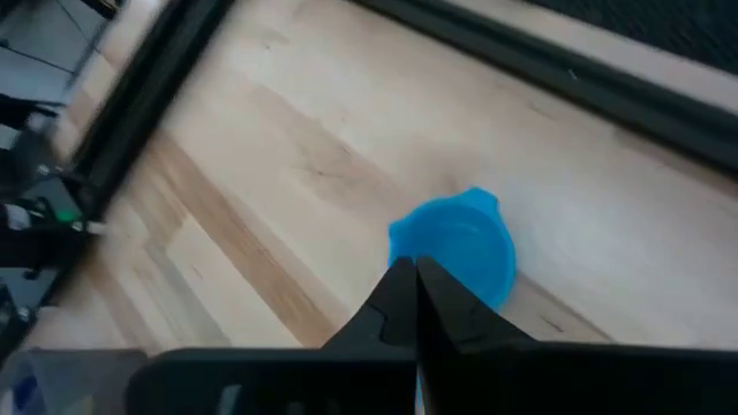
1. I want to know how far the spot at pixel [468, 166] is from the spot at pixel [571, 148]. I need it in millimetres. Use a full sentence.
The direct distance between the spot at pixel [468, 166] and the spot at pixel [571, 148] works out to 59mm.
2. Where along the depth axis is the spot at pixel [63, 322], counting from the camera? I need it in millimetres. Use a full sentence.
The distance from the camera to the spot at pixel [63, 322] is 392mm.
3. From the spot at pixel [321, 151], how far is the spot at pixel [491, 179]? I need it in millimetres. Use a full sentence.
The spot at pixel [321, 151] and the spot at pixel [491, 179] sit about 132mm from each other.
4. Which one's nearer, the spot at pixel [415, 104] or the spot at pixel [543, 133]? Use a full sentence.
Of the spot at pixel [415, 104] and the spot at pixel [543, 133], the lower depth value goes to the spot at pixel [543, 133].
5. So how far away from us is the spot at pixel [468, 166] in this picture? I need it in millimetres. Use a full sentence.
From where the picture was taken, the spot at pixel [468, 166] is about 239mm away.
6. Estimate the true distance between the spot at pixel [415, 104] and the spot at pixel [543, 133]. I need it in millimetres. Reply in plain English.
Straight-line distance, the spot at pixel [415, 104] to the spot at pixel [543, 133]: 88mm.
